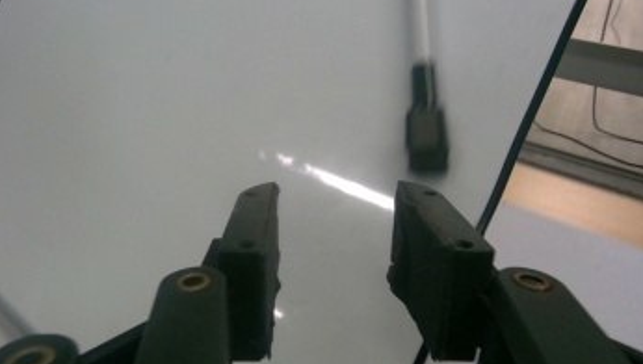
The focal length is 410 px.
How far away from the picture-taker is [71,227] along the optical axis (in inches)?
8.91

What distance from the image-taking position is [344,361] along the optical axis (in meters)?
0.16

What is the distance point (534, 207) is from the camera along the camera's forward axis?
0.39 metres

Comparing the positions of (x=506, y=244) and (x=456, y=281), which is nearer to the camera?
(x=456, y=281)

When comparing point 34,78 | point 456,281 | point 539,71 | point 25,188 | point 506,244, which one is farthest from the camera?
point 506,244

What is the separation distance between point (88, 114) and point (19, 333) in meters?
0.15

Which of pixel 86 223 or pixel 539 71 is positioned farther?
pixel 86 223

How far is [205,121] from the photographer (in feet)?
0.70

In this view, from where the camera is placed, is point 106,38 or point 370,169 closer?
point 370,169

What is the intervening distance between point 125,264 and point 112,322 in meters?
0.03

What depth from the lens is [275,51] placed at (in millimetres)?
208

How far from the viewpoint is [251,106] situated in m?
0.20

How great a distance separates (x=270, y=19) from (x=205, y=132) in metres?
0.07

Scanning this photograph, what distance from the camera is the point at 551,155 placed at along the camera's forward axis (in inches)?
63.27

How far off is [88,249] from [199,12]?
15.0 centimetres

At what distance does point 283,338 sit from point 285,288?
0.02 m

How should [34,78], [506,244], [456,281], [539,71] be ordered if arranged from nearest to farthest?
[456,281] < [539,71] < [34,78] < [506,244]

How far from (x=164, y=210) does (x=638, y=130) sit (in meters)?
2.04

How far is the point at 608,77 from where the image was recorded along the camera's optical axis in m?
1.47

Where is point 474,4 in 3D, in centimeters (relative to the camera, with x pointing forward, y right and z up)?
(17.8, 6.5, 7.6)

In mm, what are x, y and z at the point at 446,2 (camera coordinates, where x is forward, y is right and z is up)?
(183, 55, 79)

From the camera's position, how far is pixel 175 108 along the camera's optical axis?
0.22 m

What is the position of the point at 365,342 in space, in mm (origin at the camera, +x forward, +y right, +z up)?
(157, 17, -63)
